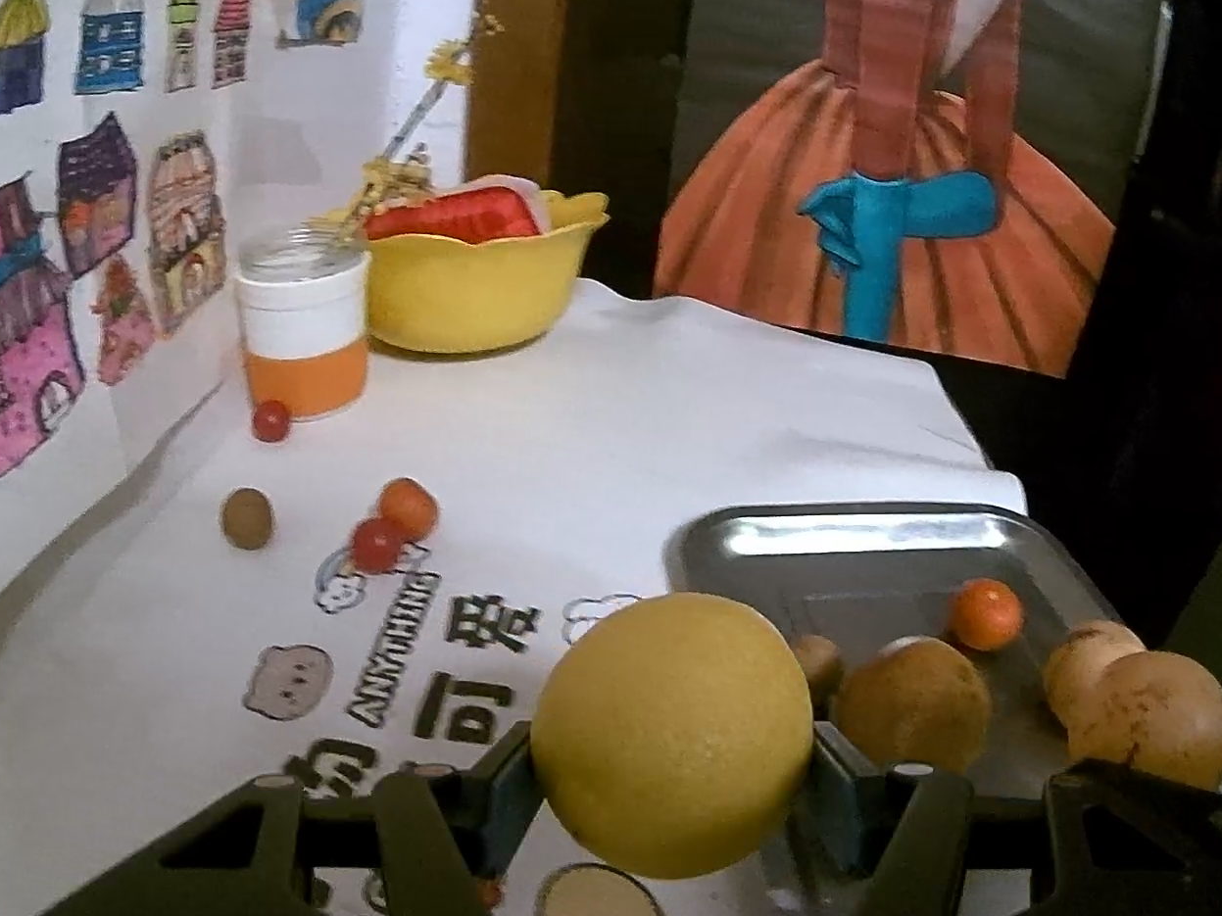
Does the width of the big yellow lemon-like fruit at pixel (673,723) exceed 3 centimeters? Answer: yes
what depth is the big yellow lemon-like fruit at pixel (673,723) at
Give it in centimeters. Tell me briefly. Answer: Measured from the camera, the big yellow lemon-like fruit at pixel (673,723) is 12.4 centimeters away.
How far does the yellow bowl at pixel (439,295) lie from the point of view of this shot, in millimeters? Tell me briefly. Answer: The range from the camera to the yellow bowl at pixel (439,295) is 431 millimeters.
